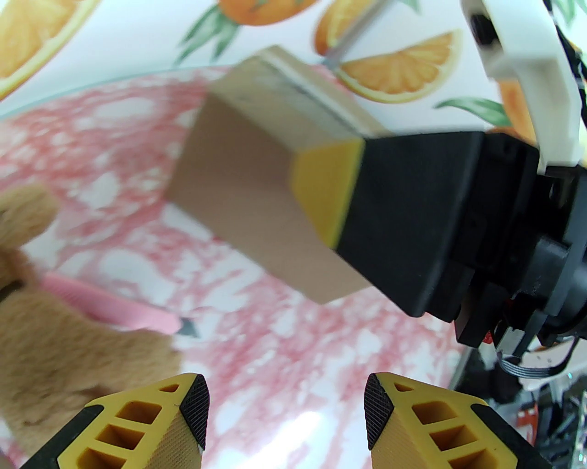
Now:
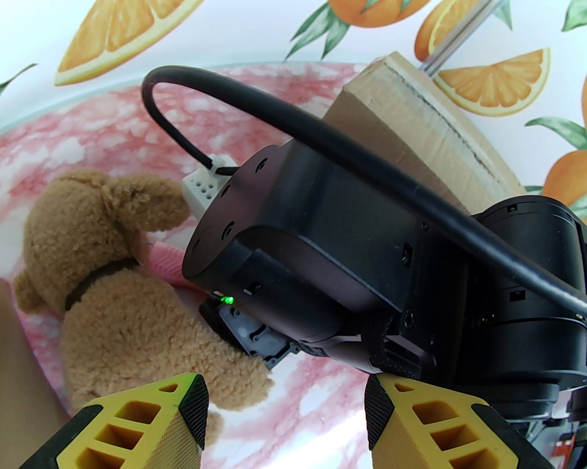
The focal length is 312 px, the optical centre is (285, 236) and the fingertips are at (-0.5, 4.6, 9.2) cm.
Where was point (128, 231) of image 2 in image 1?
[8, 255]
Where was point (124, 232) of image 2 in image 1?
[5, 257]
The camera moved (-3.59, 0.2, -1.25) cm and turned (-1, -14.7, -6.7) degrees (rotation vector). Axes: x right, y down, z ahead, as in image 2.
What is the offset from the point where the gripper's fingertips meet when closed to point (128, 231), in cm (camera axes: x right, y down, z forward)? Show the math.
Match in image 1: (8, 255)
Lens distortion: small
Without the rotation = (8, 255) rotated by (1, 14.7, 6.7) degrees = (127, 224)
Parallax in y = 224 - 231 = -7 px, too small to triangulate
Depth by eye ~ 19.2 cm
Right of the camera ~ -10.7 cm
Down from the camera ~ -0.3 cm
Offset = (right, down, depth) - fingertips = (-10.7, -0.3, 19.2) - (-0.5, 4.6, 9.2) = (-10.2, -4.9, 10.0) cm
Between the fingers? no
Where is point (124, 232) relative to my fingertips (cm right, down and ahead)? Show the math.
Match in image 1: (5, 257)
Lens distortion: small
Without the rotation = (5, 257) rotated by (1, 14.7, 6.7) degrees = (124, 225)
Parallax in y = 225 - 232 = -7 px, too small to triangulate
Depth by eye ~ 19.0 cm
Right of the camera ~ -11.0 cm
Down from the camera ~ -0.2 cm
Offset = (right, down, depth) - fingertips = (-11.0, -0.2, 19.0) - (-0.5, 4.6, 9.2) = (-10.5, -4.8, 9.8) cm
Between the fingers? no
